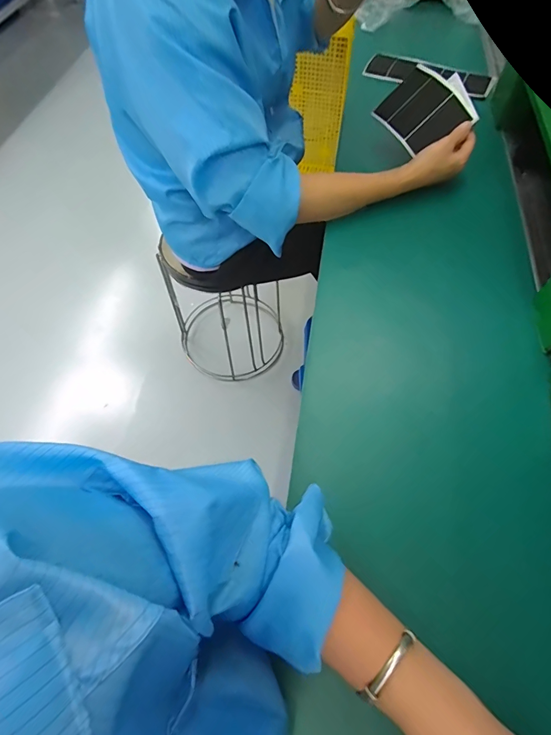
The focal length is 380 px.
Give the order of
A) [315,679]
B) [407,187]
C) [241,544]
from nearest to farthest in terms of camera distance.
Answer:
[241,544] < [315,679] < [407,187]

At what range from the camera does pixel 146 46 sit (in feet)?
1.466

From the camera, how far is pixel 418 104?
0.619m

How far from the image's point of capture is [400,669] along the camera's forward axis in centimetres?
25.7

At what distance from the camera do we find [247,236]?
0.754 m

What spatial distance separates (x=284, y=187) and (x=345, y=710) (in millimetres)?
595

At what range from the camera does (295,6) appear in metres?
0.650

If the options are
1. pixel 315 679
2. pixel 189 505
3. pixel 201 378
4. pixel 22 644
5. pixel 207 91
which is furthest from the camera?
pixel 201 378

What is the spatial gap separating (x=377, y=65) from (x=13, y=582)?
1.059 meters

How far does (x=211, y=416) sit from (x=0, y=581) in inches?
52.94

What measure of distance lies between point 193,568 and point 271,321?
43.29 inches

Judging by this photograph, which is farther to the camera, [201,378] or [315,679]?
[201,378]

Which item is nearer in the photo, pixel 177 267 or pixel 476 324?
pixel 476 324

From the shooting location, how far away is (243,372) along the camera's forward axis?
127.4 cm

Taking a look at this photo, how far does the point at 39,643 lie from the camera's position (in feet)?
0.460

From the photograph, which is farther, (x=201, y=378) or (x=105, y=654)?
(x=201, y=378)

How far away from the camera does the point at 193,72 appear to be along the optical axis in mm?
451

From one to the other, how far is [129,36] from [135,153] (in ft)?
0.668

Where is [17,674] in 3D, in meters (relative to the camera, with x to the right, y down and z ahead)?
(-0.089, 0.106, 0.132)

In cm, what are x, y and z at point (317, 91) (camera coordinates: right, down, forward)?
(17.8, -116.3, 160.7)

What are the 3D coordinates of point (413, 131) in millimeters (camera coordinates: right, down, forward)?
(225, -385, 622)

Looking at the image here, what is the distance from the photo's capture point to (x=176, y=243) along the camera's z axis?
2.629 feet

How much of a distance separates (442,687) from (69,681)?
229mm
